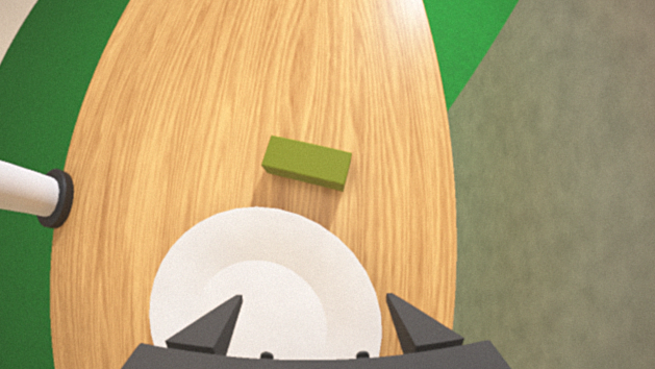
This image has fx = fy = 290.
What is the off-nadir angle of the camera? 15 deg
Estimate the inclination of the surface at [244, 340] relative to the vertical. 90 deg
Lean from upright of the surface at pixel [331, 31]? 90 deg
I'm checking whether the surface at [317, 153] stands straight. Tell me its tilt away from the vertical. 90 deg
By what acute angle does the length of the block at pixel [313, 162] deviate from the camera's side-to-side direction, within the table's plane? 15 deg
